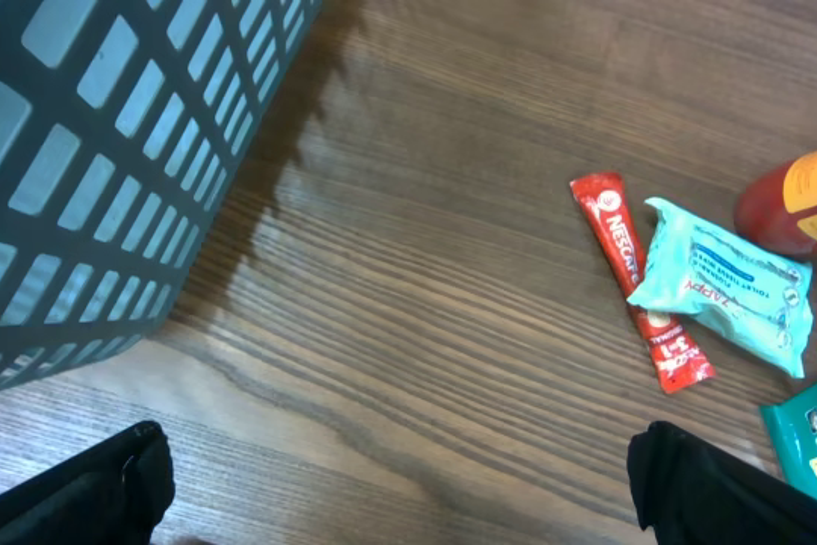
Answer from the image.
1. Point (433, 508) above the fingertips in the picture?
no
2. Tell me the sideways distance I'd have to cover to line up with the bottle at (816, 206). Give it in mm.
right 238 millimetres
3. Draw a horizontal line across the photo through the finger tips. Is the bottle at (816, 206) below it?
no
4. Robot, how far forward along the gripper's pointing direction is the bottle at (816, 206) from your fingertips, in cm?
approximately 20.2 centimetres
